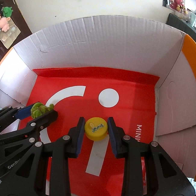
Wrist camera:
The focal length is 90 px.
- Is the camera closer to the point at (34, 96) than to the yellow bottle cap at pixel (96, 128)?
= no
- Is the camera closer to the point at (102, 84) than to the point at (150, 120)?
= no
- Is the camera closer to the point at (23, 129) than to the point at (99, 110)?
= yes
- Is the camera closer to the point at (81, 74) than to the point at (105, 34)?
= no
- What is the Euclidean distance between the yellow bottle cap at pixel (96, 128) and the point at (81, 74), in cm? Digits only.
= 11.4
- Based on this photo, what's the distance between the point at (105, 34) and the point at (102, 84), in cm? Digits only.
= 8.9
